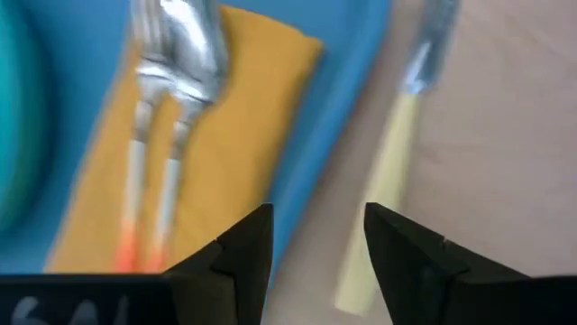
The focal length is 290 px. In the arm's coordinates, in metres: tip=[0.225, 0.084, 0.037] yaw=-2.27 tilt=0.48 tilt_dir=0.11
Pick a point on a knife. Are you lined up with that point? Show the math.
Knife: at (389, 171)
Spot straight below the gripper: (341, 198)
Offset right in the picture ≈ 0.023 m
Offset up in the picture ≈ 0.014 m
Picture right, in the arm's axes = (cos(yaw), sin(yaw)) = (cos(-2.27), sin(-2.27)) = (-0.644, -0.765)
Picture up, in the arm's axes = (-sin(yaw), cos(yaw)) = (0.765, -0.644)
Move = offset right × picture right + offset up × picture up = 0.023 × (-0.644, -0.765) + 0.014 × (0.765, -0.644) = (-0.004, -0.027) m
New position = tip + move = (0.225, 0.084) + (-0.004, -0.027) = (0.221, 0.057) m
Length of the move = √((-0.004)² + (-0.027)²) = 0.027 m
Lined up (within 0.02 m)? 0.027 ≥ 0.02, so no
